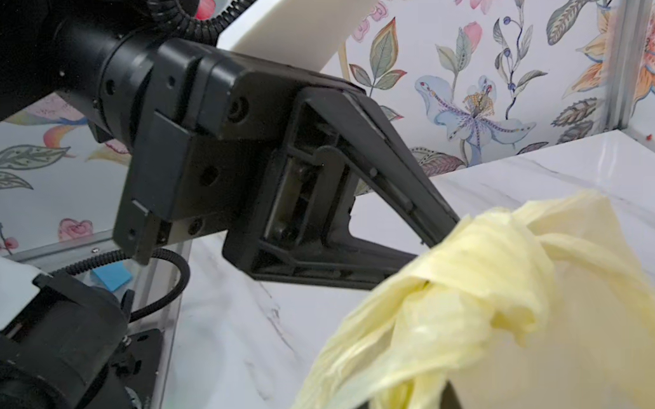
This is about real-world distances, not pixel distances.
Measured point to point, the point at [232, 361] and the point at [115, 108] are 36.1 centimetres apart.
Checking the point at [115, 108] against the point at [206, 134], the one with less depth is the point at [206, 134].
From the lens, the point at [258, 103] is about 12.9 centimetres away.
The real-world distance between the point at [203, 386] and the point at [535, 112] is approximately 61.7 centimetres.
